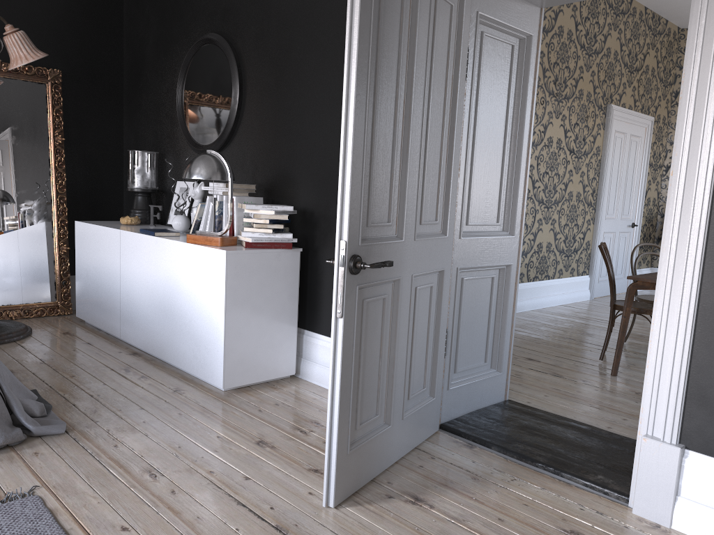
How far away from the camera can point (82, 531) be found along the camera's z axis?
2240 mm

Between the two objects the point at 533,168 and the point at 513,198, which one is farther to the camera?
the point at 533,168

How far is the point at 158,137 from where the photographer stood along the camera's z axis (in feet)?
18.1

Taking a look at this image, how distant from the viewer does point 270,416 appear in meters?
3.45

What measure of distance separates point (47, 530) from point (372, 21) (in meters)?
2.19

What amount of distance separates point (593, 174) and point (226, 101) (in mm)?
5165

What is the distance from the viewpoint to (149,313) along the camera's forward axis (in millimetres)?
4375

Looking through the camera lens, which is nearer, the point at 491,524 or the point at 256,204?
the point at 491,524

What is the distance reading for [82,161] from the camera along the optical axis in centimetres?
579

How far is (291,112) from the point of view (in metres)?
4.13

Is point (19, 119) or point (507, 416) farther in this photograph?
point (19, 119)

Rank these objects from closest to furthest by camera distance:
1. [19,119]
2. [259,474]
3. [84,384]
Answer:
[259,474] → [84,384] → [19,119]

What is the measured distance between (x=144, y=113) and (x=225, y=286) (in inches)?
111

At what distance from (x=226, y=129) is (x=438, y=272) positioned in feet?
7.53

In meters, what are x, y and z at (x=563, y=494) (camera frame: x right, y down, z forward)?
(0.91, 0.94, 2.72)

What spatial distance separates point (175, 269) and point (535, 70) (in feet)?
8.38

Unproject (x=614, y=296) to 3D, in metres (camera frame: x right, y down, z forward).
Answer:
(2.16, 0.14, 5.19)

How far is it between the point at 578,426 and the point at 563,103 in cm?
478

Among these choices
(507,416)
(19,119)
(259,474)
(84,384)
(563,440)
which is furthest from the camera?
(19,119)

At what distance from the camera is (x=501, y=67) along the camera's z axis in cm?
343

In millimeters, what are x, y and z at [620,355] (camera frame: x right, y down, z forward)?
(1958, 564, 4600)

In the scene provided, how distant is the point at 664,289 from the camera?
248cm

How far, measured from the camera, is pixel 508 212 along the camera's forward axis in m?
3.65
